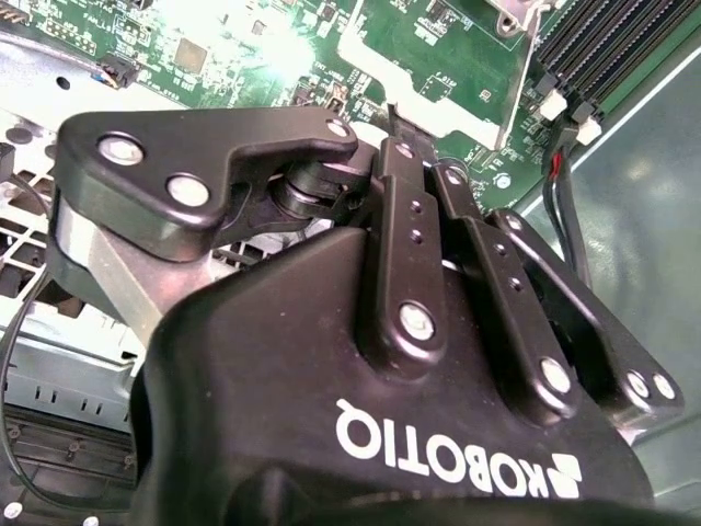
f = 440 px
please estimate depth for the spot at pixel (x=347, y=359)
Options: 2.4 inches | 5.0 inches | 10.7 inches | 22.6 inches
2.4 inches
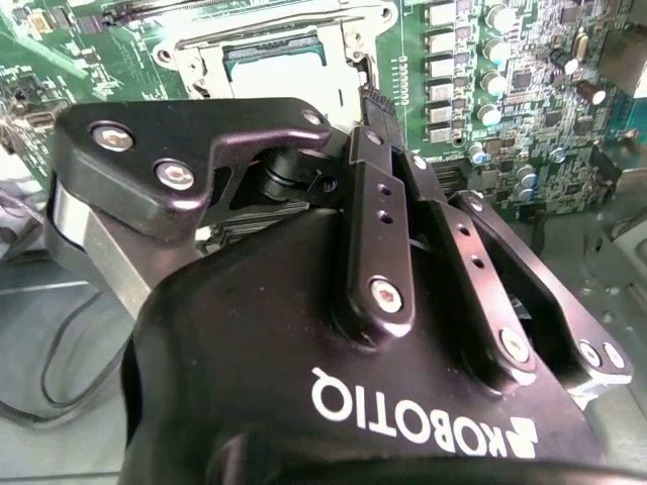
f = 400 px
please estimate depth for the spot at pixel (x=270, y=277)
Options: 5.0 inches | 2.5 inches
2.5 inches
